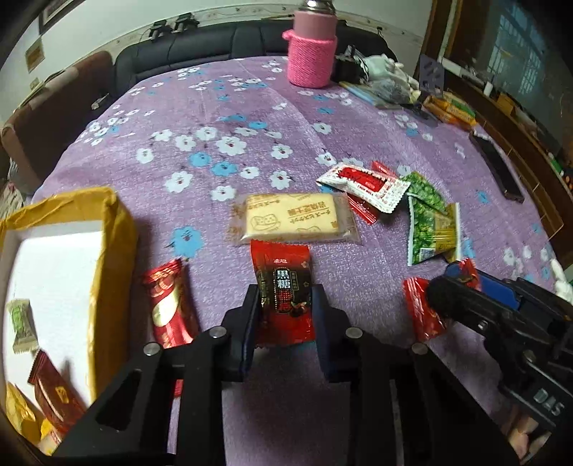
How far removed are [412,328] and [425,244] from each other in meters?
0.06

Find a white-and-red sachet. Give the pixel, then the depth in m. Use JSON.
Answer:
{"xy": [365, 183], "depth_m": 0.156}

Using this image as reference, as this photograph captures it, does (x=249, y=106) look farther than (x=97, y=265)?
Yes

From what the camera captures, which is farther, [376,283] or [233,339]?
[376,283]

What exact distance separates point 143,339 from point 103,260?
0.181ft

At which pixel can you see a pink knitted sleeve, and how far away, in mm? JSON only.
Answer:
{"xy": [312, 54], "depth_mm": 253}

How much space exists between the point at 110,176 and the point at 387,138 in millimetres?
316

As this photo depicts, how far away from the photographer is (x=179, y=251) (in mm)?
143

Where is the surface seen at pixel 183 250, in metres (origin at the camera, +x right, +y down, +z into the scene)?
(-0.070, 0.010, 0.143)

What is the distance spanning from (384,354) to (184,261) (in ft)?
0.43

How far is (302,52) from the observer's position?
25.3 centimetres

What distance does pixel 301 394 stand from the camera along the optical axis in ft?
0.33

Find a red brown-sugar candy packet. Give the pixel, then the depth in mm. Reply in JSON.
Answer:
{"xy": [283, 269], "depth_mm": 121}

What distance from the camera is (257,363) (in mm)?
108

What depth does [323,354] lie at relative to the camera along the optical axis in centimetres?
7.3

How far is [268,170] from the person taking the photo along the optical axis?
186mm

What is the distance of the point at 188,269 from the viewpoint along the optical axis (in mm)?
136

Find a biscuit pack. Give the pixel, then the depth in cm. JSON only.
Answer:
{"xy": [294, 219], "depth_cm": 15.0}

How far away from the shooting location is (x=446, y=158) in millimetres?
226

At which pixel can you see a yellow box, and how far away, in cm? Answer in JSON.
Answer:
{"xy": [115, 244], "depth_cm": 10.5}

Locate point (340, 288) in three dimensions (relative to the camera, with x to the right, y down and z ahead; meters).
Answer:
(0.036, 0.033, 0.135)

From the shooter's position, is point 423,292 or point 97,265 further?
point 423,292

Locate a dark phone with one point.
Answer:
(496, 169)
